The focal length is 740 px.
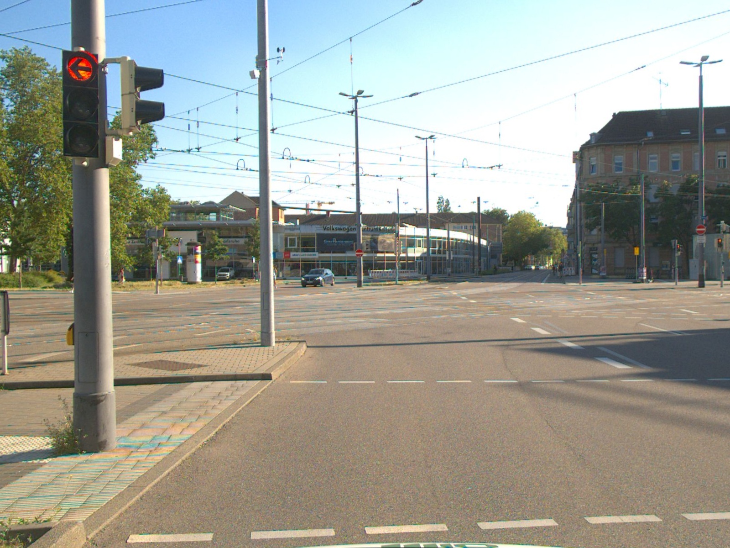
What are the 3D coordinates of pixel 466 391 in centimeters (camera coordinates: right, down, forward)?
(131, 146, 954)

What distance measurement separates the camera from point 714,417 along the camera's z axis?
7854 millimetres

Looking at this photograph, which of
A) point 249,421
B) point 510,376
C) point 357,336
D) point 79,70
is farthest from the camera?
point 357,336

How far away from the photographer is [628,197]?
3086 inches

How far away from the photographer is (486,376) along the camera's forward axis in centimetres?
1098

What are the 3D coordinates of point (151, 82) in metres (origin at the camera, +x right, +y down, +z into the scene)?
(-1.79, -1.53, 6.29)

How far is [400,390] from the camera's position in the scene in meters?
9.55

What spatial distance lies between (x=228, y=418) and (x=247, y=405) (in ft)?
2.67

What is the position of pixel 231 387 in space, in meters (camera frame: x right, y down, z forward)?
(-1.72, 1.39, 9.60)

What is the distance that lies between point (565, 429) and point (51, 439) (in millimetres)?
4790

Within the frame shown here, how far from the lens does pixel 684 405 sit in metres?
8.67

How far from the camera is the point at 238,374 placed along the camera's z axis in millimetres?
10242

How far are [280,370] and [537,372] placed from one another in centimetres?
399

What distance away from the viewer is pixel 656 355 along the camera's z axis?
1362cm

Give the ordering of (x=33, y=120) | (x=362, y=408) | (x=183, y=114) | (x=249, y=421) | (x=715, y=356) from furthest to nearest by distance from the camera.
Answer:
(x=33, y=120), (x=183, y=114), (x=715, y=356), (x=362, y=408), (x=249, y=421)

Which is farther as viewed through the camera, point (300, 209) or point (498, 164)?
point (300, 209)

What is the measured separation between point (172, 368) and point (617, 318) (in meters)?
15.5

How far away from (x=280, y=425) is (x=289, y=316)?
16863 millimetres

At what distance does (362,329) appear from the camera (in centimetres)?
1842

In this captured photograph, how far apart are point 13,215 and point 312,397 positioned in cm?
6222

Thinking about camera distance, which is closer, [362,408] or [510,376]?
[362,408]

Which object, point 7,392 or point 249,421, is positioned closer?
point 249,421

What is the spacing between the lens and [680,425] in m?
7.47
